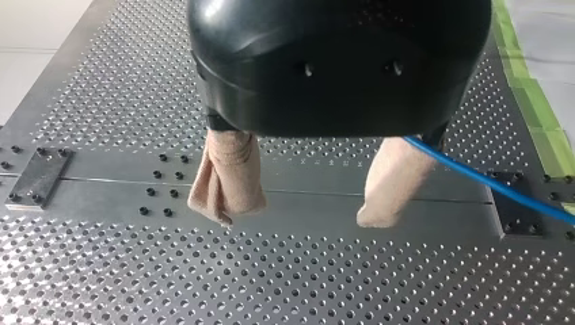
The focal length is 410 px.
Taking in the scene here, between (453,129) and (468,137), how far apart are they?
0.024 meters

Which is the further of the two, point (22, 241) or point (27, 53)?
point (27, 53)

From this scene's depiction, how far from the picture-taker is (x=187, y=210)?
1.718 feet

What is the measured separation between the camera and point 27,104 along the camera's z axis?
2.133ft

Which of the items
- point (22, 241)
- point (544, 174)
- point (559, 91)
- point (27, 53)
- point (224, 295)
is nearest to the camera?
point (224, 295)

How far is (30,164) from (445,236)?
559 millimetres

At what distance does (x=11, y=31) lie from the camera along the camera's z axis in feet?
2.594

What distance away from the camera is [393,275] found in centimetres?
47.2

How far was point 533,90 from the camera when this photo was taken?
0.683 meters

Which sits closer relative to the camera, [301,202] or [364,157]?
[301,202]

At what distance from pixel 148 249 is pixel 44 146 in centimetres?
24.8

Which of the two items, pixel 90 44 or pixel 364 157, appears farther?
pixel 90 44

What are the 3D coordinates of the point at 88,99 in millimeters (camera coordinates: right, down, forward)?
(-323, -120, 657)

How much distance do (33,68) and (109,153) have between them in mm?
280

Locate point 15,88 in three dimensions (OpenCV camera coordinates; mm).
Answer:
(-458, -144, 683)

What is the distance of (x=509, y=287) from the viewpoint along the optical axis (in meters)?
0.464

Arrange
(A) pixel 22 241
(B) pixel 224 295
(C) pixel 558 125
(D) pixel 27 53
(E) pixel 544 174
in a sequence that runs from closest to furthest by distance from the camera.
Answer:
(B) pixel 224 295
(A) pixel 22 241
(E) pixel 544 174
(C) pixel 558 125
(D) pixel 27 53

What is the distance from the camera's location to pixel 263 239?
1.642 ft

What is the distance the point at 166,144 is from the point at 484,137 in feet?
1.533

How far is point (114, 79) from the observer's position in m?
0.691

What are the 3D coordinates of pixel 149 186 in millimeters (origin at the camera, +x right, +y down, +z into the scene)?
(-189, 15, 549)

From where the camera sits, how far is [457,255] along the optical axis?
489mm

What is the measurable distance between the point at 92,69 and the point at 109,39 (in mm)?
89
